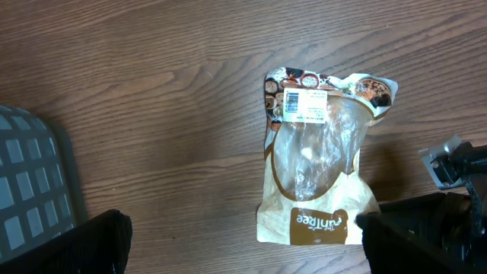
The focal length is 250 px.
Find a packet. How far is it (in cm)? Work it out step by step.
Location: (323, 107)
Opposite edges: (318, 243), (331, 76)
Apparent size = √((331 − 318)² + (243 − 76)²) = 168 px
Physical size ≈ 19.8 cm
Distance = focal length × physical size ÷ apparent size = 250 × 19.8 ÷ 168 = 29.5 cm
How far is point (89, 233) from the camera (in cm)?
7.4
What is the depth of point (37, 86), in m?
0.32
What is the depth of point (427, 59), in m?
0.31
